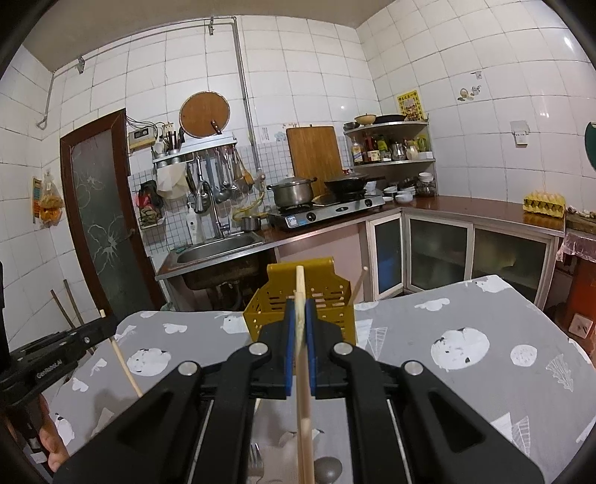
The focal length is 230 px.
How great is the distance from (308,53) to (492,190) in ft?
6.27

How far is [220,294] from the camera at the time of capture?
1556mm

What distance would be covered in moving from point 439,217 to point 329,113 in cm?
125.3

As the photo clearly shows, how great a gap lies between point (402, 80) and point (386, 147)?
0.72 m

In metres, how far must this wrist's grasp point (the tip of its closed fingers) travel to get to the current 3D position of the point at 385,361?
0.27

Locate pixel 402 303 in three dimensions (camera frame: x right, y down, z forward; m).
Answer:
(0.219, 0.125, 0.442)

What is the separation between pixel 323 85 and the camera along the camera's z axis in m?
1.67

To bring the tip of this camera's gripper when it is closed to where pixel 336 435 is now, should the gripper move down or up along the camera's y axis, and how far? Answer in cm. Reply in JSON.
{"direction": "down", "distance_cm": 20.0}

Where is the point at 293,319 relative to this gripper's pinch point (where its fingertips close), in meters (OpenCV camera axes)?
(-0.004, -0.001, -0.026)

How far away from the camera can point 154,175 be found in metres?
1.31

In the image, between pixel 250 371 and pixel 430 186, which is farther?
pixel 430 186

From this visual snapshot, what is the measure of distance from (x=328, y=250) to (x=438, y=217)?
2.311 feet

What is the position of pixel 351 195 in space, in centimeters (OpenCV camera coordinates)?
(35.4, -33.0, 149.1)

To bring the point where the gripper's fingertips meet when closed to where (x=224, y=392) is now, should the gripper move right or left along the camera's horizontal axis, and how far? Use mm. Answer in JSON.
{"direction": "left", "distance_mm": 23}

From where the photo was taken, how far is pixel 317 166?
1755 mm

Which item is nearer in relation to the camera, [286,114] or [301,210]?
[301,210]

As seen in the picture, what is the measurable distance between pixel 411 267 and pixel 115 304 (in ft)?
7.59

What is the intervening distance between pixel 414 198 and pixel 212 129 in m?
1.64

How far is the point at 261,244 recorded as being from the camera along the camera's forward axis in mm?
1143

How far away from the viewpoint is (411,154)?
159.4cm

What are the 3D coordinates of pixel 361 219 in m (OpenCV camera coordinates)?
(0.377, -0.152, 1.332)

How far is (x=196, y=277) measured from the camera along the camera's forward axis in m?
1.10

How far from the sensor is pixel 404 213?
1433 mm

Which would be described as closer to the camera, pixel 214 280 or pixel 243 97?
pixel 214 280

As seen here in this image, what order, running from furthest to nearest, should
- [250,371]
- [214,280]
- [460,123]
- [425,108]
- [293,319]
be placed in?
[425,108] → [460,123] → [214,280] → [293,319] → [250,371]

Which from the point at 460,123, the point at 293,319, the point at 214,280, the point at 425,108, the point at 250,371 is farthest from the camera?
the point at 425,108

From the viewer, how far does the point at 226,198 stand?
1453 mm
